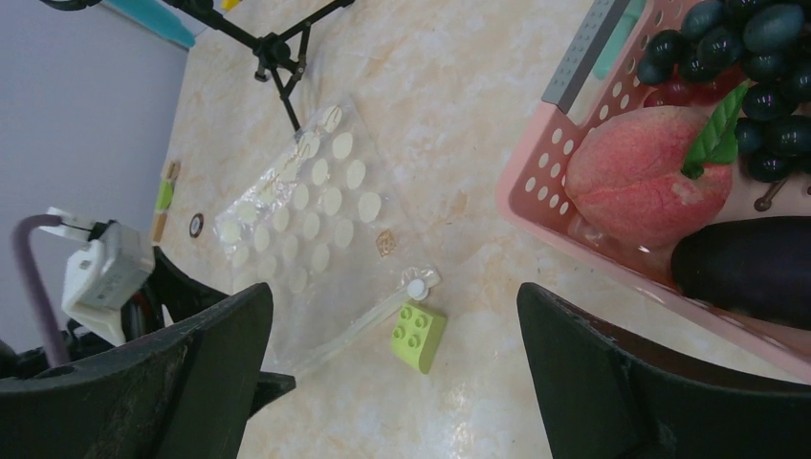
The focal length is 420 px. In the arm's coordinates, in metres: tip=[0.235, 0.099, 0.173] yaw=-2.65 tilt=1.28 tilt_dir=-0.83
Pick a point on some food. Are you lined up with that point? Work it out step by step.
Food: at (669, 191)
Going straight down, the gripper lands at: (557, 325)
Gap right in the picture ≈ 0.082 m
Gap up in the picture ≈ 0.049 m
Picture right, in the arm's axes = (cos(yaw), sin(yaw)) = (cos(-2.65), sin(-2.65)) = (-0.882, -0.472)
Picture up, in the arm's axes = (-sin(yaw), cos(yaw)) = (0.472, -0.882)
Move = gap right × picture right + gap up × picture up = 0.082 × (-0.882, -0.472) + 0.049 × (0.472, -0.882) = (-0.049, -0.082) m
New position = tip + move = (0.235, 0.099) + (-0.049, -0.082) = (0.186, 0.017) m
Distance to move = √((-0.049)² + (-0.082)²) = 0.096 m
Lined up (within 0.02 m)? 0.096 ≥ 0.02, so no
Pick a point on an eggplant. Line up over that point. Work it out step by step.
Eggplant: at (756, 268)
Going straight down, the gripper lands at: (557, 325)
Gap right in the picture ≈ 0.106 m
Gap up in the picture ≈ 0.014 m
Picture right, in the arm's axes = (cos(yaw), sin(yaw)) = (cos(-2.65), sin(-2.65)) = (-0.882, -0.472)
Picture up, in the arm's axes = (-sin(yaw), cos(yaw)) = (0.472, -0.882)
Move = gap right × picture right + gap up × picture up = 0.106 × (-0.882, -0.472) + 0.014 × (0.472, -0.882) = (-0.087, -0.062) m
New position = tip + move = (0.235, 0.099) + (-0.087, -0.062) = (0.148, 0.037) m
Distance to move = √((-0.087)² + (-0.062)²) = 0.107 m
Already lined up (within 0.02 m)? 0.107 ≥ 0.02, so no
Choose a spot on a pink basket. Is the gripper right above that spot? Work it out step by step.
Pink basket: at (536, 182)
Going straight down, the gripper lands at: (557, 325)
Gap right in the picture ≈ 0.021 m, after correcting for the viewing angle (in raw pixels, the point is left of the landing spot)
Gap up in the picture ≈ 0.071 m
Picture right, in the arm's axes = (cos(yaw), sin(yaw)) = (cos(-2.65), sin(-2.65)) = (-0.882, -0.472)
Picture up, in the arm's axes = (-sin(yaw), cos(yaw)) = (0.472, -0.882)
Move = gap right × picture right + gap up × picture up = 0.021 × (-0.882, -0.472) + 0.071 × (0.472, -0.882) = (0.015, -0.073) m
New position = tip + move = (0.235, 0.099) + (0.015, -0.073) = (0.250, 0.026) m
Distance to move = √(0.015² + (-0.073)²) = 0.075 m
Lined up (within 0.02 m)? 0.075 ≥ 0.02, so no
